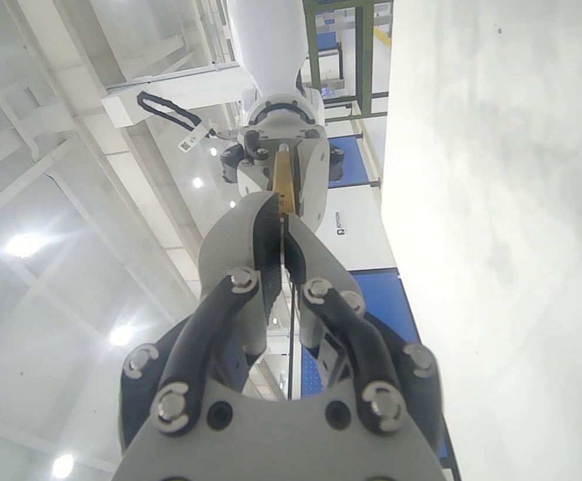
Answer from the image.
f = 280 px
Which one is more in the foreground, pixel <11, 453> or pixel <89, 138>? Pixel <11, 453>.
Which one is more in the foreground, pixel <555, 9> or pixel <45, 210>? Pixel <555, 9>.
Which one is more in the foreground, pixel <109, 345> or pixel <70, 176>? Pixel <70, 176>.
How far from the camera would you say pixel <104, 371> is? Around 3.39 m.
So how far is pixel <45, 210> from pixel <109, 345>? Around 1.78 m.
